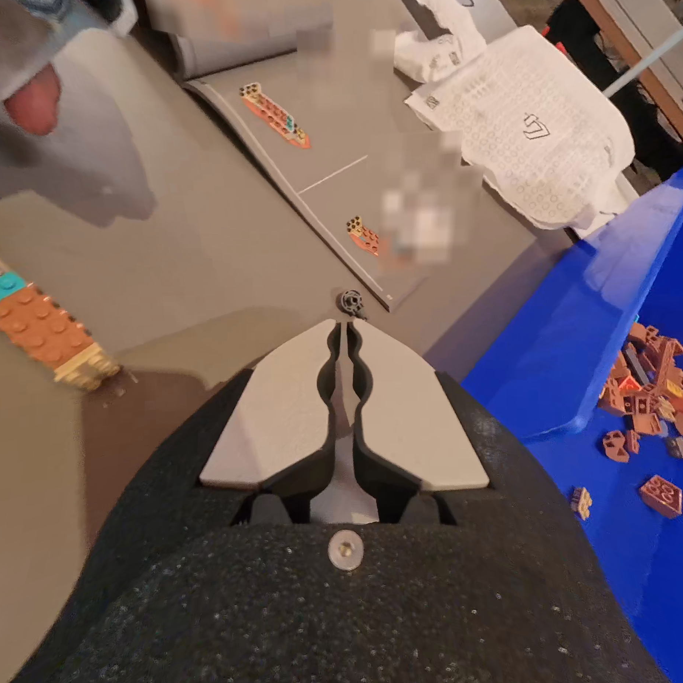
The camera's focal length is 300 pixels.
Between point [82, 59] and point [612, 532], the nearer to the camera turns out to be point [82, 59].
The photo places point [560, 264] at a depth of 10.1 inches.
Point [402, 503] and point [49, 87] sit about 6.6 inches from each other.
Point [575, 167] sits 10.8 inches from the camera.
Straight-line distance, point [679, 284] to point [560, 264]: 3.8 inches.
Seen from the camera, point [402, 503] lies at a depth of 2.7 inches.
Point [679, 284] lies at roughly 9.7 inches from the camera.
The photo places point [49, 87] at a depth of 4.0 inches.
